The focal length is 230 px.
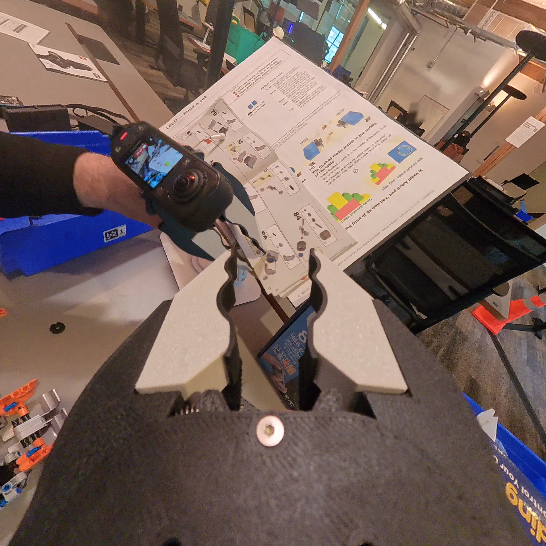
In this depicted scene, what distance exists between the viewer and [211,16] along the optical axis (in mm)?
2274

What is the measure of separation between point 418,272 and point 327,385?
4.672 ft

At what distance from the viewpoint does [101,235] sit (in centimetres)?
40.1

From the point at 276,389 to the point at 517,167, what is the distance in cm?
714.7

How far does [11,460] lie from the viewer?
227 millimetres

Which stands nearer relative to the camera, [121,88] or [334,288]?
[334,288]

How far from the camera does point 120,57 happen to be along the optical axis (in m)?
1.084

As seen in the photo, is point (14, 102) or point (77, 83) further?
point (77, 83)

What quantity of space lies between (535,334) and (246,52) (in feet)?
16.051

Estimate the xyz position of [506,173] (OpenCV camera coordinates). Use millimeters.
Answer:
(5012, -2145, 4915)

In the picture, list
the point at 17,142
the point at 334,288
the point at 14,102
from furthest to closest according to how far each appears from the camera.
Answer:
the point at 14,102 > the point at 17,142 > the point at 334,288

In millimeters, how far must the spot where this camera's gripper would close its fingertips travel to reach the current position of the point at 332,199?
214

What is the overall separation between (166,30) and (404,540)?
310.7 cm

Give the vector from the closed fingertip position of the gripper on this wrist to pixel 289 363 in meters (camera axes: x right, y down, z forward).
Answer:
(0.025, 0.151, 0.193)

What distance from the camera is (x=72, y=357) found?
0.314 metres

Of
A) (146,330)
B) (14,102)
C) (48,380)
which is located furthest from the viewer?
(14,102)

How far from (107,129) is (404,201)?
2.573 feet

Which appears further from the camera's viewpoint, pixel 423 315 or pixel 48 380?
pixel 423 315

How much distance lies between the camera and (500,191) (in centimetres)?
299.6

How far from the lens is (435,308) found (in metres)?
1.253

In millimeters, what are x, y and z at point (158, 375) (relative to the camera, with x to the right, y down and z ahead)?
(-32, 29, 64)

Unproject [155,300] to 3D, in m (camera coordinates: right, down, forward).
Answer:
(-0.210, 0.049, 0.410)

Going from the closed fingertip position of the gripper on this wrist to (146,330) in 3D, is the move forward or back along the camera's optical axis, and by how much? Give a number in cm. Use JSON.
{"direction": "back", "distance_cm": 7.5}

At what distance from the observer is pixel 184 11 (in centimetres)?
403.0

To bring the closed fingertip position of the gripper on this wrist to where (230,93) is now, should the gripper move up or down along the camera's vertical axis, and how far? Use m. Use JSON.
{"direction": "up", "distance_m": 0.303}

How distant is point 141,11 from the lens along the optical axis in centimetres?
338.6

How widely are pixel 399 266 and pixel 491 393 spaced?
155.4cm
